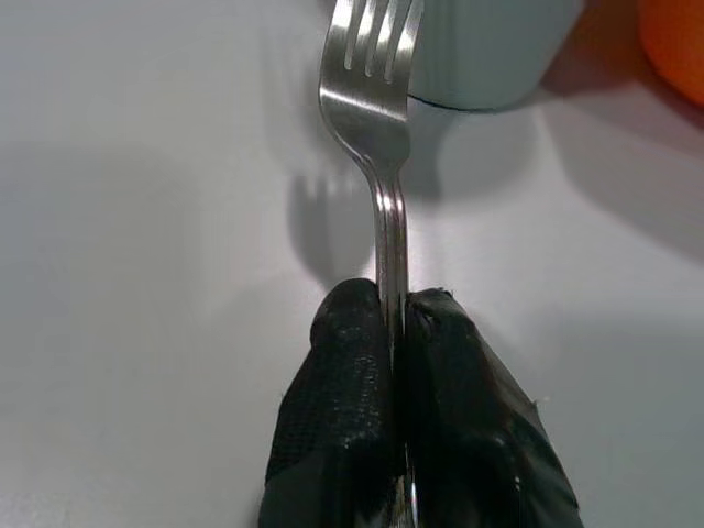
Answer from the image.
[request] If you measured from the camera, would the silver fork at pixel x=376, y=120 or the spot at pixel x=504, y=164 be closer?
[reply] The silver fork at pixel x=376, y=120
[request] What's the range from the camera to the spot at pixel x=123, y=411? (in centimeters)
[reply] 10.9 cm
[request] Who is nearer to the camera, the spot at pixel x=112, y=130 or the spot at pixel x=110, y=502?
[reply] The spot at pixel x=110, y=502
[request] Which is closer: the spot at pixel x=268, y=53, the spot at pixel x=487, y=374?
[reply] The spot at pixel x=487, y=374
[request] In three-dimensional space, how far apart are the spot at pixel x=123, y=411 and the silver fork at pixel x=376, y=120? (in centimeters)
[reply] 9.5 cm
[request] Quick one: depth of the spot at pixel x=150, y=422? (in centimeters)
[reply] 10.8 cm
